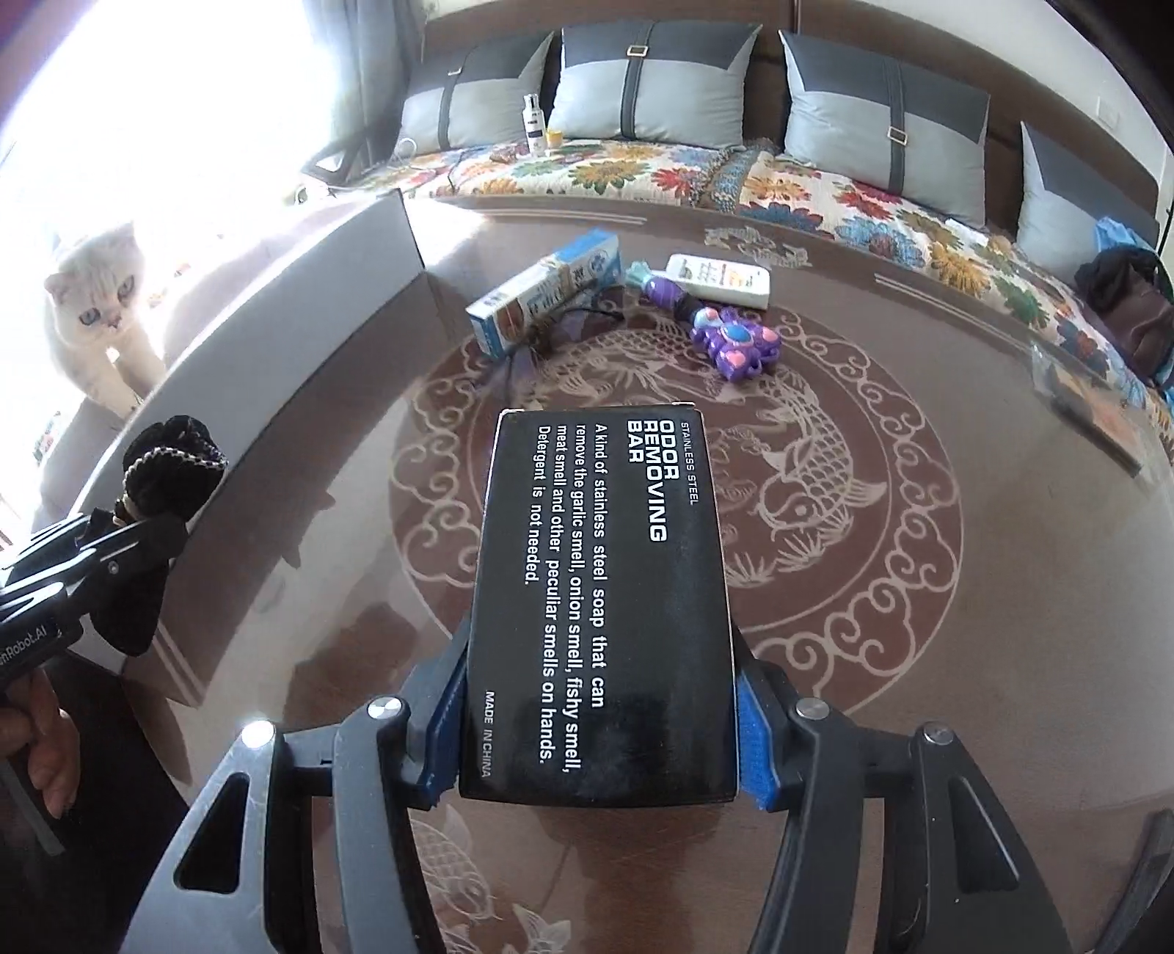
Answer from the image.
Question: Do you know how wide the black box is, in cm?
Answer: Probably around 5.7 centimeters.

